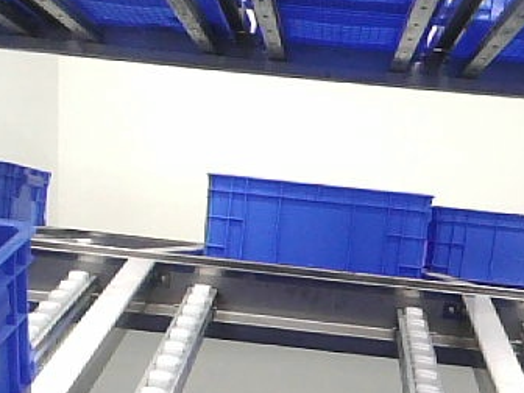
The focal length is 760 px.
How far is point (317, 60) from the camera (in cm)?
169.2
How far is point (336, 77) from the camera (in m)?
1.703
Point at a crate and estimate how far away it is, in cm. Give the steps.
Location: (362, 231)
Endpoints: (207, 215), (424, 237)
Size in pixels = sqrt((424 - 207)^2 + (237 - 215)^2) = 218 px
Physical size: about 37.4 cm
Depth = focal length * physical size / size in pixels = 760 * 37.4 / 218 = 130.4 cm
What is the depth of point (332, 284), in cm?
101.6
